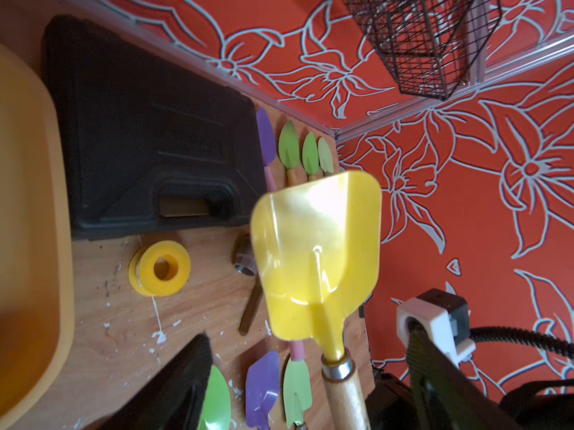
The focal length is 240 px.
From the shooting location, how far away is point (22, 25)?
0.253 meters

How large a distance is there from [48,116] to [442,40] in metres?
0.601

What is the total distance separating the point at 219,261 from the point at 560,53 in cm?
80.9

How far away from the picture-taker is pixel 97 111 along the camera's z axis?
0.228 meters

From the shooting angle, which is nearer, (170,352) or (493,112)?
(170,352)

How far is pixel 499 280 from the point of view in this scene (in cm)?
55.8

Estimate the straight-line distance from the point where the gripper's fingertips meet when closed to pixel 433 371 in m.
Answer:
0.044

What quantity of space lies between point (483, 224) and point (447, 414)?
26.85 inches

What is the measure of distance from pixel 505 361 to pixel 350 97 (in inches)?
28.76

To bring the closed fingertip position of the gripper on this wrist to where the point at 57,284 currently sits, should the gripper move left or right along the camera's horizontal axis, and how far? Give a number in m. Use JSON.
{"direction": "left", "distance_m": 0.172}

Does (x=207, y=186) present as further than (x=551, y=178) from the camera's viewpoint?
No

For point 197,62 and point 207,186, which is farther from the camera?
point 197,62

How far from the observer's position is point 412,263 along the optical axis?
0.691 metres

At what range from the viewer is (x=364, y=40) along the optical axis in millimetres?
435

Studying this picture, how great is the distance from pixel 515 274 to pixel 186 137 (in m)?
0.744

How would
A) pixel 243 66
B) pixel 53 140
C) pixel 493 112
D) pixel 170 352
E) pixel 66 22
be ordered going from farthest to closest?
pixel 493 112 > pixel 243 66 > pixel 170 352 > pixel 66 22 > pixel 53 140

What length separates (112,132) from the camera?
0.235m

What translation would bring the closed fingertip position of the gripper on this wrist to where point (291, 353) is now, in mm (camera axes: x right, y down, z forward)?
(1, 178, 331)

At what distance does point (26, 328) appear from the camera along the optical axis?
0.217 meters

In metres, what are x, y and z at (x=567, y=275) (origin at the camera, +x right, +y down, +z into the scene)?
(0.617, 0.125, 0.480)

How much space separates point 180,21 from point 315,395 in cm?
65.0

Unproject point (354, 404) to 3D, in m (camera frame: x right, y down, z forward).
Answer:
(0.042, 0.108, 0.147)

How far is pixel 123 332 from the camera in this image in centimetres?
27.2

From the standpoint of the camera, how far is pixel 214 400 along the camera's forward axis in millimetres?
322

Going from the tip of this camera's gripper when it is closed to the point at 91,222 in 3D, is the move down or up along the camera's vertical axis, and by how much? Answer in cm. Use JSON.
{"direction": "up", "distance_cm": 4.2}

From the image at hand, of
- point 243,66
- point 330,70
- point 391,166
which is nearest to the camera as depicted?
point 243,66

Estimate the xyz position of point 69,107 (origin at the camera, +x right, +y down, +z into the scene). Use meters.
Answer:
(-0.181, -0.085, 0.216)
